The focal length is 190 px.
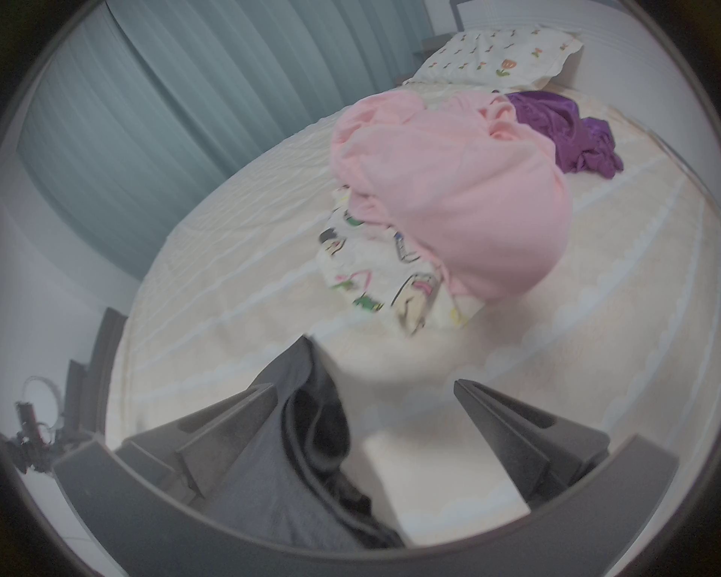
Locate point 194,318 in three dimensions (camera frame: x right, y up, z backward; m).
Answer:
(-0.273, -0.048, -0.260)

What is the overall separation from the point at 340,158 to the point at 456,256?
0.137 metres

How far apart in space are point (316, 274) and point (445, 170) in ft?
0.489

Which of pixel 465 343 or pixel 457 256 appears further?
pixel 465 343

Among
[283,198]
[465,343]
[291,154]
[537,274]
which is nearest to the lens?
[537,274]

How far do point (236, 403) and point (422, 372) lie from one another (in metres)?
0.106

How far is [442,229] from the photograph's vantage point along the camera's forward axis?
90mm

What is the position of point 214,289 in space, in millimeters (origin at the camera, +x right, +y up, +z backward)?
(-238, 0, -273)

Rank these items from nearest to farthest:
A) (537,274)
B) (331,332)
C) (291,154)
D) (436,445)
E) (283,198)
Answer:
(537,274)
(436,445)
(331,332)
(283,198)
(291,154)

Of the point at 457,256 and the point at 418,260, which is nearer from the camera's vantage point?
the point at 457,256

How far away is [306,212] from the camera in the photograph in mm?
268

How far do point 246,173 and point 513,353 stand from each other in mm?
952

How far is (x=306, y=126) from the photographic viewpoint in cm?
96.2

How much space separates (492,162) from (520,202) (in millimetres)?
22

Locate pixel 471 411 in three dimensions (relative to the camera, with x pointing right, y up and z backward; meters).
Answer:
(0.051, -0.055, -0.072)

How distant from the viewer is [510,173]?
0.217 ft

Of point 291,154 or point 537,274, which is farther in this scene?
point 291,154

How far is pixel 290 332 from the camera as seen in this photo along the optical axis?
17.3 cm

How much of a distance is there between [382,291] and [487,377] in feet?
0.282

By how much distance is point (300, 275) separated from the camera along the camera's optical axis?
205 mm

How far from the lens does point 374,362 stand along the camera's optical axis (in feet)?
0.435

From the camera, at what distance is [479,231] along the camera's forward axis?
0.254 ft

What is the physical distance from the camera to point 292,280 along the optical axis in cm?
20.5
